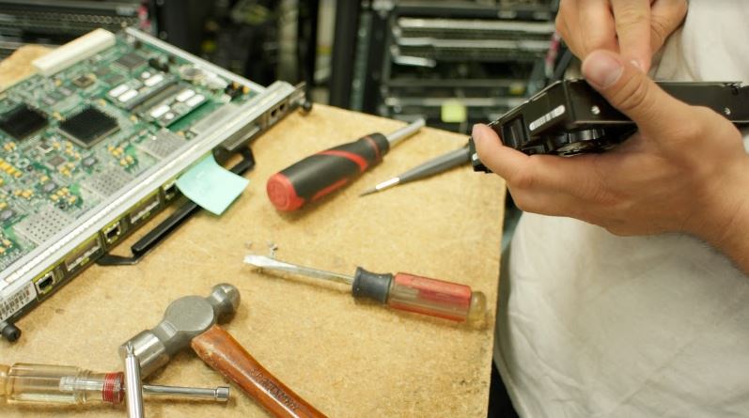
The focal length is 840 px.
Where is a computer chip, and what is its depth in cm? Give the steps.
Pixel: (88, 127)
Opposite edges: (62, 131), (117, 122)
Apparent size = √((117 - 62)² + (131 - 122)²) = 56 px
Physical size ≈ 5.0 cm
Distance from the camera = focal length × physical size / apparent size = 840 × 5.0 / 56 = 75.0 cm
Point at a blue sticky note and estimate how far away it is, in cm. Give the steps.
Pixel: (210, 185)
Opposite edges: (178, 178), (241, 192)
Apparent size = √((241 - 178)² + (192 - 178)²) = 65 px
Physical size ≈ 5.9 cm
Distance from the camera = focal length × physical size / apparent size = 840 × 5.9 / 65 = 76.2 cm
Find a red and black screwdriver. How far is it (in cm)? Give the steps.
Pixel: (332, 169)
Opposite edges: (270, 197), (424, 122)
Apparent size = √((424 - 270)² + (197 - 122)²) = 171 px
Physical size ≈ 15.9 cm
Distance from the camera = focal length × physical size / apparent size = 840 × 15.9 / 171 = 78.1 cm
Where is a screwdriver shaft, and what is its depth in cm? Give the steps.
Pixel: (296, 269)
Opposite edges: (244, 258), (352, 281)
Apparent size = √((352 - 244)² + (281 - 258)²) = 110 px
Physical size ≈ 9.4 cm
Distance from the camera = focal length × physical size / apparent size = 840 × 9.4 / 110 = 71.8 cm
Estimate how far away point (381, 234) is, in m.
0.768
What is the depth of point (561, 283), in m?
0.704
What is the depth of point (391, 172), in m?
0.829
